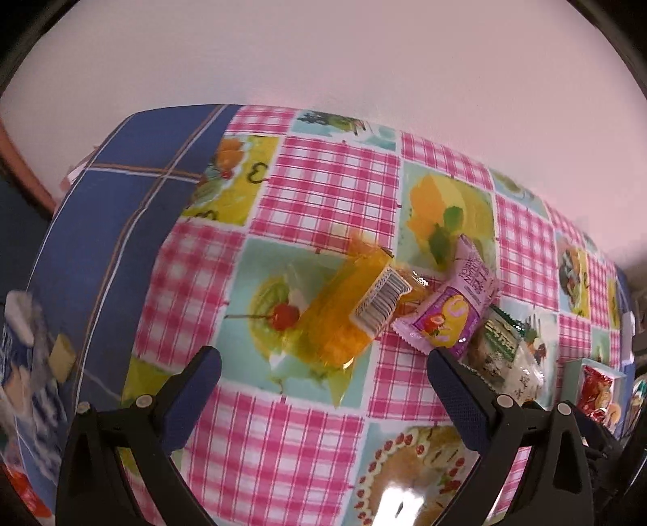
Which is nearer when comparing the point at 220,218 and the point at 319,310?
the point at 319,310

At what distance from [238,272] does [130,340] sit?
11.2 centimetres

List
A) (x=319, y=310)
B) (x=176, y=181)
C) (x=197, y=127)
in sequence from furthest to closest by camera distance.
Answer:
(x=197, y=127), (x=176, y=181), (x=319, y=310)

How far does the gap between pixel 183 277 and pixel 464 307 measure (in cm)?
21.1

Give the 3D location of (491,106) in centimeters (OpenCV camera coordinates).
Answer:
(18.3, -18.6, 17.4)

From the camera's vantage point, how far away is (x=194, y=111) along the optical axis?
0.253 m

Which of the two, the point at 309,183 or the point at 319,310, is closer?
the point at 319,310

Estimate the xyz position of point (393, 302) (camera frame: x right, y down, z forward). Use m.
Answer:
(0.042, 0.015, 0.145)

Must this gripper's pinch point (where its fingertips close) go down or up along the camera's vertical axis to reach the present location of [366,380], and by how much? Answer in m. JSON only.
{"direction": "down", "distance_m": 0.039}

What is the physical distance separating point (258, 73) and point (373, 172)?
0.613 feet

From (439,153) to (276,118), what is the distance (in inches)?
7.41

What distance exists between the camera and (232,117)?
246 mm

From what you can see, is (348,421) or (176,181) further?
(176,181)

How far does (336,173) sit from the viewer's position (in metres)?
0.219

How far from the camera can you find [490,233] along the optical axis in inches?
8.42

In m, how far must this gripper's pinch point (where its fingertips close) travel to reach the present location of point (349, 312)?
0.023

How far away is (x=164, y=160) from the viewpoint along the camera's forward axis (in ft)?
0.718

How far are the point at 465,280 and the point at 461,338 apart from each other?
0.041 metres

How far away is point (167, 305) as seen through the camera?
0.549ft

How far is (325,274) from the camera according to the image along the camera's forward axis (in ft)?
0.620

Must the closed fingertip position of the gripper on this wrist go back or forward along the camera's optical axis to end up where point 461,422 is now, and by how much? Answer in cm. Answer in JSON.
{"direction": "back", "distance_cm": 6.0}

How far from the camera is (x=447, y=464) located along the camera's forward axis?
14.3 centimetres

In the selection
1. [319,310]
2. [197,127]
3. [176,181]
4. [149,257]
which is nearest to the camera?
[319,310]

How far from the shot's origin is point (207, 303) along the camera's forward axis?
172 millimetres

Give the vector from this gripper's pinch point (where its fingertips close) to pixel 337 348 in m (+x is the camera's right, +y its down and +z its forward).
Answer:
(0.008, 0.004, 0.003)

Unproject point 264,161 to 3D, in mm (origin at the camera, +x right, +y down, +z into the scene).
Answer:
(-57, -114, 221)

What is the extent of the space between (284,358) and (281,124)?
0.234 m
